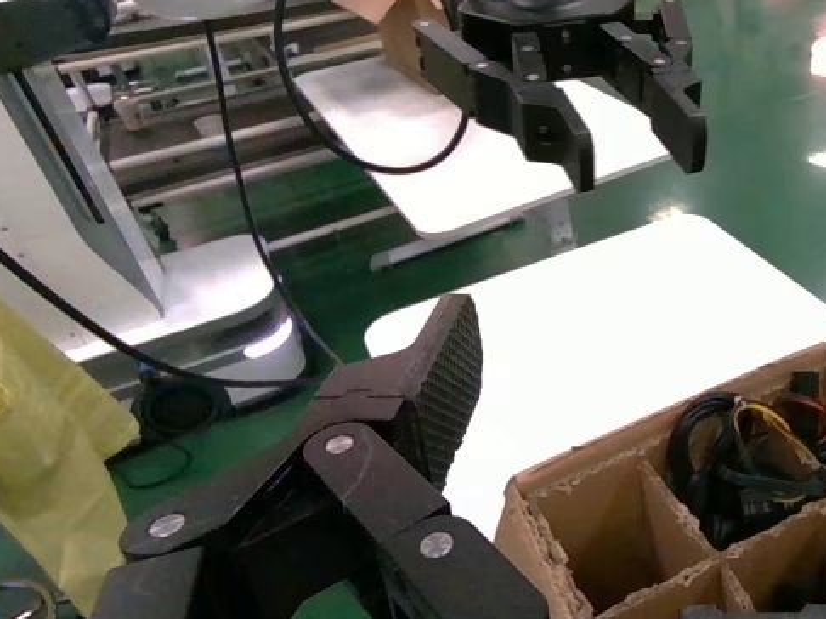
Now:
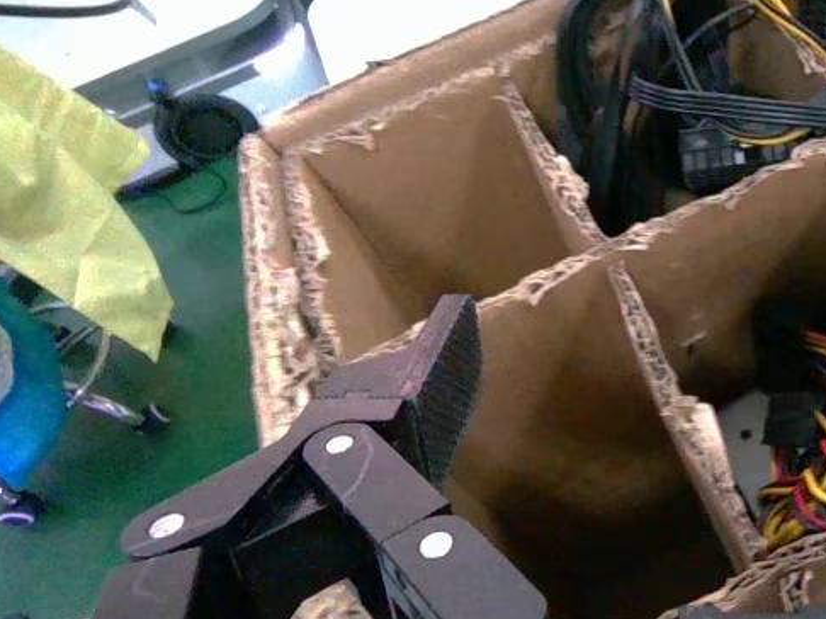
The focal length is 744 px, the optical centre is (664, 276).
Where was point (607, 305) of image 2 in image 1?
[717, 587]
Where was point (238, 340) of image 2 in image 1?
out of view
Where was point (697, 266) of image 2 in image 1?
[756, 566]
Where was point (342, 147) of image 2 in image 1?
[556, 493]
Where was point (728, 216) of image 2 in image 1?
[774, 541]
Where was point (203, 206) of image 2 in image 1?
[158, 482]
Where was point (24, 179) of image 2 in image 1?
[46, 460]
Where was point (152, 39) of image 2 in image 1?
[156, 327]
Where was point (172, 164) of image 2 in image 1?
[136, 438]
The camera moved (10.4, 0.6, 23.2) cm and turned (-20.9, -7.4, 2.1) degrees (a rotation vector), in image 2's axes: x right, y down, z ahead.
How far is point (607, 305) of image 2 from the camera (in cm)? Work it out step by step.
Same point in image 1: (717, 587)
Lens distortion: small
Corrected for the turn = (717, 587) rotated by (20.9, 7.4, -2.1) degrees = (814, 298)
Disparity in x = 814 - 607 = 207 px
Pixels from centre = 814 - 664 = 150 px
Depth = (focal length × move right - pixels from centre × move ahead) / disparity = (744 × 10.4 - 150 × 23.2) / 207 = (7737.6 - 3480) / 207 = 4257.6 / 207 = 20.6 cm
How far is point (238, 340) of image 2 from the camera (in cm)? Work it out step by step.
Same point in image 1: out of view, so can't triangulate
Depth ≈ 134.2 cm
